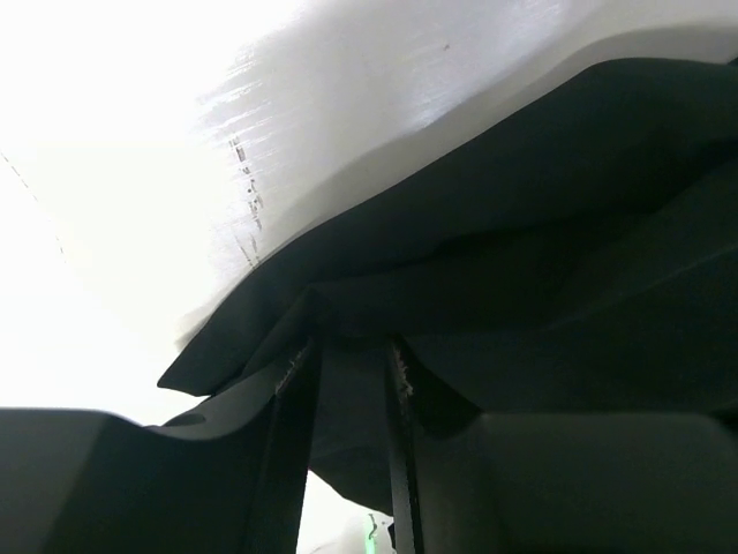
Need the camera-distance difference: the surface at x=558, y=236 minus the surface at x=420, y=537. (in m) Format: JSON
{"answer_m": 0.049}
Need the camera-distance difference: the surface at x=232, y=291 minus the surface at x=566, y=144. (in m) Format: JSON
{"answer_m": 0.030}
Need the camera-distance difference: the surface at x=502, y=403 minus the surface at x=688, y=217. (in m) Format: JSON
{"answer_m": 0.047}
